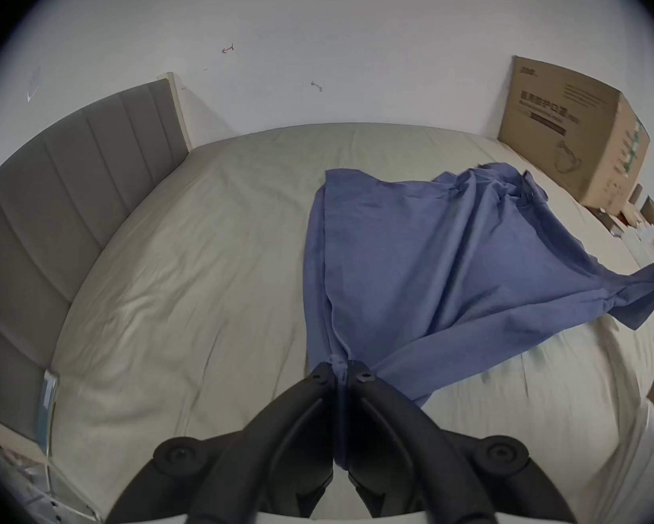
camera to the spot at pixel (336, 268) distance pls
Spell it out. twenty-six centimetres
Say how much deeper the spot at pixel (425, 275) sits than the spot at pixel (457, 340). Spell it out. seven centimetres
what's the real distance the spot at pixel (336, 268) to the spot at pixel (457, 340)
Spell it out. fifteen centimetres
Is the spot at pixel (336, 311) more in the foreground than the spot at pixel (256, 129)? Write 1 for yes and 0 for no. 1
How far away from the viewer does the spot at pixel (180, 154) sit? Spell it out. seventy-two centimetres
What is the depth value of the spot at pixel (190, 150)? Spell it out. eighty-one centimetres
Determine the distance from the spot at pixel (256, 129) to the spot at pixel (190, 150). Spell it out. thirty-one centimetres
